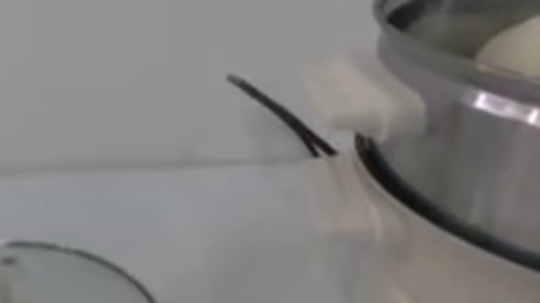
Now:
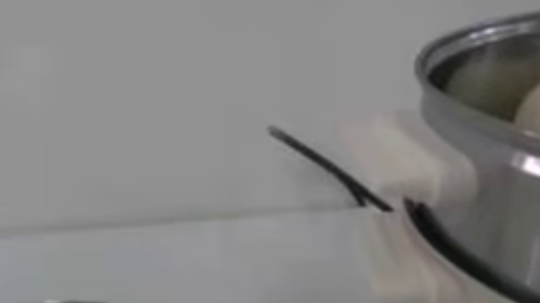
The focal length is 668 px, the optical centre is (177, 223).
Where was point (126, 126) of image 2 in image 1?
[82, 67]
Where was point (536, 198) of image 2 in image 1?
[484, 134]
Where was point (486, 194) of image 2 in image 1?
[435, 130]
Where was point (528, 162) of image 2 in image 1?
[480, 99]
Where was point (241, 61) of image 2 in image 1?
[202, 6]
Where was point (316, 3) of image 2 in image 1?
out of view
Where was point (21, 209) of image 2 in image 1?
out of view
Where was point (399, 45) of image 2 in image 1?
out of view
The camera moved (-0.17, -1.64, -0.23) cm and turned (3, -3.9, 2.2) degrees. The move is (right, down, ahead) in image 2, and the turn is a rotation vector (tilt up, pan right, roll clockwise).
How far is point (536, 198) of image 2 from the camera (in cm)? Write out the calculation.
Match in image 1: (484, 134)
Lens distortion: small
Without the rotation = (484, 134) rotated by (-3, 3.9, -2.2) degrees = (536, 154)
Parallax in y = 154 - 198 = -44 px
Pixels from centre = 154 - 223 = -69 px
Depth = (focal length * move down - pixels from centre * move ahead) / parallax = (668 * (-1.64) - (-69) * (-0.23)) / (-44) = (-1095.52 - 15.87) / (-44) = -1111.39 / (-44) = 25.3 cm
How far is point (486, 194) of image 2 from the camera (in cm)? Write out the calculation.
Match in image 1: (435, 130)
Lens distortion: small
Without the rotation = (435, 130) rotated by (-3, 3.9, -2.2) degrees = (484, 152)
Parallax in y = 152 - 194 = -42 px
Pixels from centre = 152 - 223 = -71 px
Depth = (focal length * move down - pixels from centre * move ahead) / parallax = (668 * (-1.64) - (-71) * (-0.23)) / (-42) = (-1095.52 - 16.33) / (-42) = -1111.85 / (-42) = 26.5 cm
